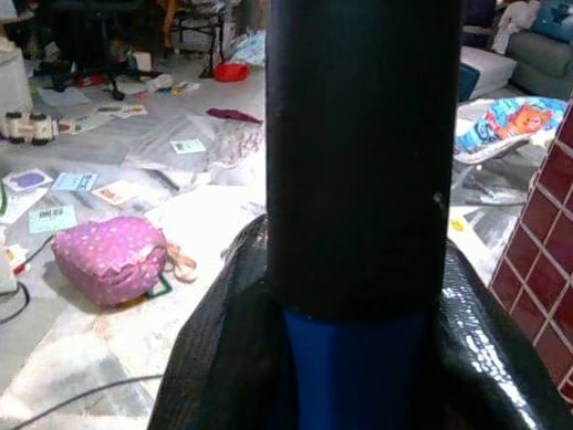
From the viewpoint of this shot, is the surface at <21, 407> under 60 cm away? Write 1 for yes and 0 for no.
0

Camera distance of the surface at <499, 263>?
about 52.6 cm

Estimate how far the surface at <521, 289> lies from the surface at <91, 253> in the physical scene.
about 94.3 cm

